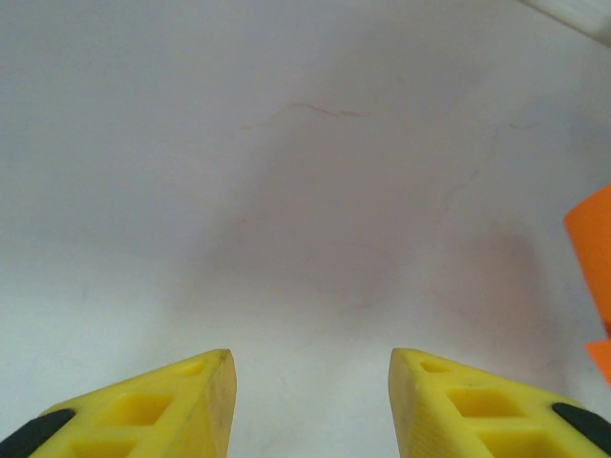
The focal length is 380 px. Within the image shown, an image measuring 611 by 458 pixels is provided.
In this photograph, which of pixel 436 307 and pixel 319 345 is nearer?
pixel 319 345

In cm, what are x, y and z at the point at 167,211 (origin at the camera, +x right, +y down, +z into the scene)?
(-8.8, -1.1, 23.8)

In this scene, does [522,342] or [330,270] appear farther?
[522,342]

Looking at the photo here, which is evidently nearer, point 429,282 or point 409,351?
point 409,351

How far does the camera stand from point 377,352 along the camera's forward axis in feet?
0.847

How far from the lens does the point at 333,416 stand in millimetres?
233

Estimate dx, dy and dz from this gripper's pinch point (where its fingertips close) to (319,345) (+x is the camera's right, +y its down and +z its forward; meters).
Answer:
(0.007, 0.042, 0.151)

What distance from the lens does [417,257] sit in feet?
0.981

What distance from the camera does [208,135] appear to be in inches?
10.52

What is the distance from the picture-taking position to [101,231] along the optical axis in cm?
22.0

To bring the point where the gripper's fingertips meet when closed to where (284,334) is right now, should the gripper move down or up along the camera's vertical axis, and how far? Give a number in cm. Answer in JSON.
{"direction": "down", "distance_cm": 3.3}

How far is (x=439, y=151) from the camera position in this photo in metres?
0.351

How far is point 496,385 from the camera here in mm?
71

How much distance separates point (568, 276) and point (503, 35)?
0.306 metres

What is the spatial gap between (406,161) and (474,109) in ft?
0.422

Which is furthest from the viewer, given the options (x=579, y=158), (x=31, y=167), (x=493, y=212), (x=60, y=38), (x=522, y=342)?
(x=579, y=158)

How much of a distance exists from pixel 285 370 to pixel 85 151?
18.5 centimetres

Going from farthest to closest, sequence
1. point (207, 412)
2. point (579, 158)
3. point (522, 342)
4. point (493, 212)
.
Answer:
point (579, 158)
point (493, 212)
point (522, 342)
point (207, 412)

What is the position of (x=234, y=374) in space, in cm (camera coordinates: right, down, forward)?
(-1.8, 3.7, 9.4)

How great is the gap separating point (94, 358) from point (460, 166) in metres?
0.329

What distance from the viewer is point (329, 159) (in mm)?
300

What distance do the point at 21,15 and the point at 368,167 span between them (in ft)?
0.866

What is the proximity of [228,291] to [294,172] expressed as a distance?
103mm

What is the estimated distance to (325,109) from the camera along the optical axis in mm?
316

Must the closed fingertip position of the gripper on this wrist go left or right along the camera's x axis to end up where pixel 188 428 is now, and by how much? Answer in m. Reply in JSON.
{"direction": "left", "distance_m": 0.021}

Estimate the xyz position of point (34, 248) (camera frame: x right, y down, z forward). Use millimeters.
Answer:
(-149, 11, 204)

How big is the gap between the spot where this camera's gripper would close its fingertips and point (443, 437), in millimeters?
40
